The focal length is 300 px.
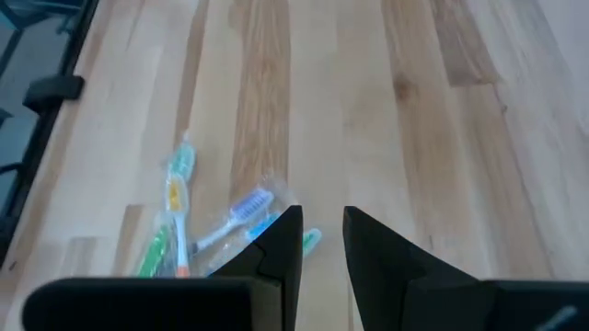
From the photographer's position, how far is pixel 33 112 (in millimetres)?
299

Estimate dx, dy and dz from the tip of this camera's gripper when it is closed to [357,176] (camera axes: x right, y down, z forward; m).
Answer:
(0.036, -0.012, 0.113)

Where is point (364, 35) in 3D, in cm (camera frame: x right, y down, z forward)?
(6.4, -12.0, 27.3)

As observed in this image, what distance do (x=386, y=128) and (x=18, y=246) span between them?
1.023 ft

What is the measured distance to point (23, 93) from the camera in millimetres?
311

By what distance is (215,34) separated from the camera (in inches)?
11.89

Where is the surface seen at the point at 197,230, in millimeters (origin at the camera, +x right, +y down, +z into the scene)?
(-74, 48, 225)

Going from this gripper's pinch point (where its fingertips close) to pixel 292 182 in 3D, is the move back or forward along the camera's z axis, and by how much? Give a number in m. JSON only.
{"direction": "forward", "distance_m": 0.119}

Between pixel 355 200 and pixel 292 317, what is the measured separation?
0.475 ft

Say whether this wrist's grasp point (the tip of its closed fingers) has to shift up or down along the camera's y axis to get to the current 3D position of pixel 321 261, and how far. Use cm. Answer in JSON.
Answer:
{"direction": "down", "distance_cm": 4.6}

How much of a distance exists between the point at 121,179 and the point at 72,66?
0.525 ft

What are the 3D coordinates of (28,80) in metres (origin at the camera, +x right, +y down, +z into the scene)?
(-0.287, -0.093, 0.319)

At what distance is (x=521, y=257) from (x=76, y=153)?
0.358 meters

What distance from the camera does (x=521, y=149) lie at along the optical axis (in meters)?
0.212

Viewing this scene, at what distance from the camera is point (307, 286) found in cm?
19.8

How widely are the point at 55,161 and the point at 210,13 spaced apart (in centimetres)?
20.9

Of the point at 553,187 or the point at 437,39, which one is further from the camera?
the point at 437,39

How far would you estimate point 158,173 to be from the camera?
249 millimetres

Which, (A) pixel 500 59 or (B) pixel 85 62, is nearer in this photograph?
(A) pixel 500 59

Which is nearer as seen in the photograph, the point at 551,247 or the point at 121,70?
the point at 551,247

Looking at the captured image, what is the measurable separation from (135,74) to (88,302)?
314 mm

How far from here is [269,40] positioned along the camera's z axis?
28.8 cm

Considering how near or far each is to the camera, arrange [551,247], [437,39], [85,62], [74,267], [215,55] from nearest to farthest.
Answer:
[551,247] < [74,267] < [437,39] < [215,55] < [85,62]

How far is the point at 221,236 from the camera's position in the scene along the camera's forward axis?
0.719 feet

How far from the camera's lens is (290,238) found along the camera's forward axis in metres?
0.078

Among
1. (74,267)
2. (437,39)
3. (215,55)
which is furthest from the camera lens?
(215,55)

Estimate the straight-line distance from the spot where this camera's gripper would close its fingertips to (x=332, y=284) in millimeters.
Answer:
106
